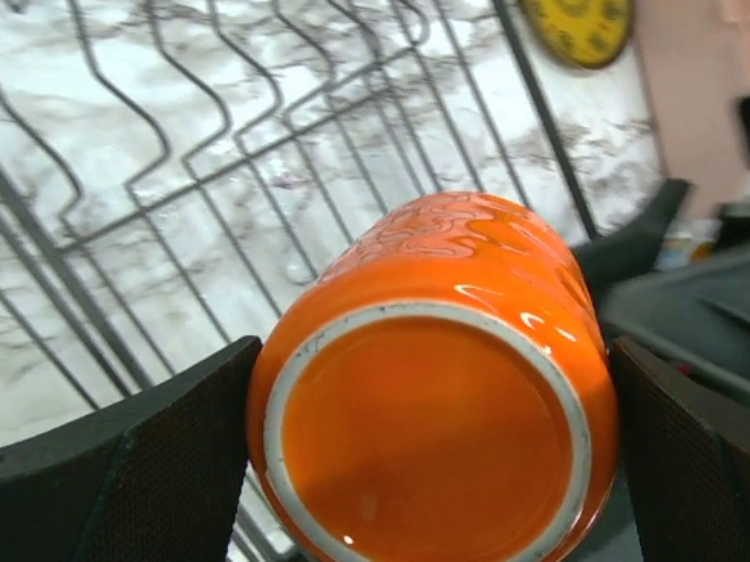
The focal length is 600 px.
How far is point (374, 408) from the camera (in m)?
0.119
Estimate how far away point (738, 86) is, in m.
0.503
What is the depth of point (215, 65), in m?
0.329
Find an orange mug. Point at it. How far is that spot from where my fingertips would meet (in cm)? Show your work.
Where the fingertips would meet: pixel (436, 351), depth ≈ 14.9 cm
Orange mug: pixel (432, 406), depth ≈ 11.8 cm
Ahead = object depth - fingertip depth = 11.8 - 14.9 = -3.1 cm
Right of the fingertips ≈ 0.1 cm
Down from the fingertips ≈ 0.7 cm
Straight-line distance = √(ahead² + right² + down²) = √((-3.1)² + 0.1² + 0.7²) = 3.2 cm
